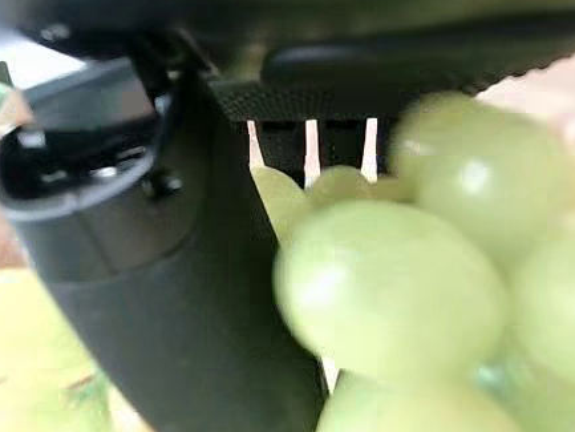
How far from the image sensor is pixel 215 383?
0.069 meters

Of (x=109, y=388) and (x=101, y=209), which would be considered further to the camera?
(x=109, y=388)

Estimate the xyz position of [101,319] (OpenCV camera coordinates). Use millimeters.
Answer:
(-28, 16, 60)

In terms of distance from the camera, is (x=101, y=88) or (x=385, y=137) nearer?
(x=101, y=88)

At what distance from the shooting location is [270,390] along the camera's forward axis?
0.072 m

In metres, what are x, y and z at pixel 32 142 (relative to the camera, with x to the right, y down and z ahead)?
(-0.037, -0.011, 0.058)

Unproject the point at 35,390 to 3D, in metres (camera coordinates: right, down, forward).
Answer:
(-0.059, 0.041, 0.092)

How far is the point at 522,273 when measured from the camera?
6.3cm

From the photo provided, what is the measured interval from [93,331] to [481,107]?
0.072m

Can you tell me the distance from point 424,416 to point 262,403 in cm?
2.9

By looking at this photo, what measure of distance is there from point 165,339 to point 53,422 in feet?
0.177

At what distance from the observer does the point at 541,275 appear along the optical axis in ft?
0.198

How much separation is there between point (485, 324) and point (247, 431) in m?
0.048

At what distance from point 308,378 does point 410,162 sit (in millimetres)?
45

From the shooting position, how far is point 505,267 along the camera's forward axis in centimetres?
6.4

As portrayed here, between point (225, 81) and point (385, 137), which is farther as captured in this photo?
point (385, 137)

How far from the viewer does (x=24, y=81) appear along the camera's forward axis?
5.5cm

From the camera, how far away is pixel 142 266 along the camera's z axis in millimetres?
55

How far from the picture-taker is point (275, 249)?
0.231 ft

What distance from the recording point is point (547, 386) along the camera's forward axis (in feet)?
0.214
